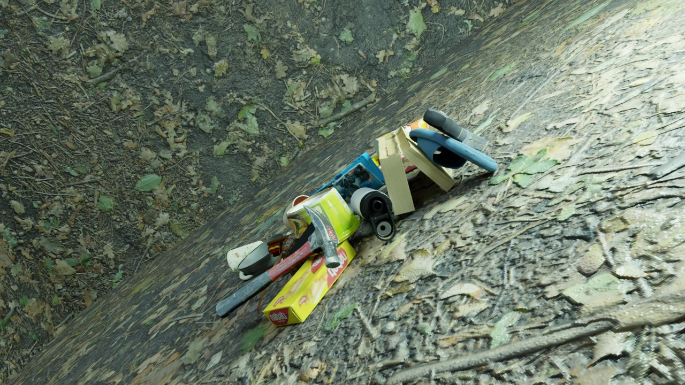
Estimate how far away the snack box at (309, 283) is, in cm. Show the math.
Edges: (347, 240), (274, 325)
Real size ≈ 21.7 cm
Apparent size = √((347 − 274)² + (325 − 240)²) = 112 px
Focal length ≈ 490 px
Depth = focal length × real size / apparent size = 490 × 21.7 / 112 = 94.9 cm
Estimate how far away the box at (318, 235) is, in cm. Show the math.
Edges: (333, 188), (333, 270)
Real size ≈ 19.8 cm
Apparent size = 270 − 188 = 82 px
Depth = focal length × real size / apparent size = 490 × 19.8 / 82 = 118.3 cm
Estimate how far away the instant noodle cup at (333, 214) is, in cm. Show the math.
Edges: (295, 236), (349, 206)
Real size ≈ 12.9 cm
Apparent size = √((349 − 295)² + (236 − 206)²) = 62 px
Depth = focal length × real size / apparent size = 490 × 12.9 / 62 = 102.0 cm
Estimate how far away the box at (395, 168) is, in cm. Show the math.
Edges: (378, 137), (414, 210)
Real size ≈ 17.9 cm
Apparent size = √((414 − 378)² + (210 − 137)²) = 81 px
Depth = focal length × real size / apparent size = 490 × 17.9 / 81 = 108.3 cm
